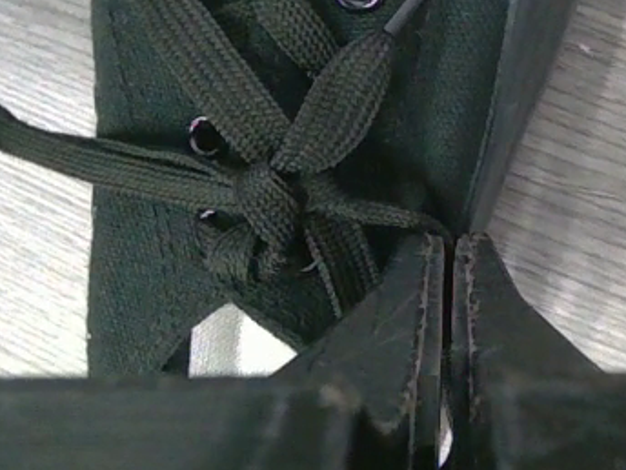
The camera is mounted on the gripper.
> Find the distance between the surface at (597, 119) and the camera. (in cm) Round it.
15 centimeters
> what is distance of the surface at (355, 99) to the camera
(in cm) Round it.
12 centimeters
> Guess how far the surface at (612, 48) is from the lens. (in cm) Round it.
15 centimeters
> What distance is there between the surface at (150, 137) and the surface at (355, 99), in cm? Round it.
4 centimeters
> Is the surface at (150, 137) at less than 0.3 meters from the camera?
Yes
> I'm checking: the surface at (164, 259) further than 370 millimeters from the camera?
No
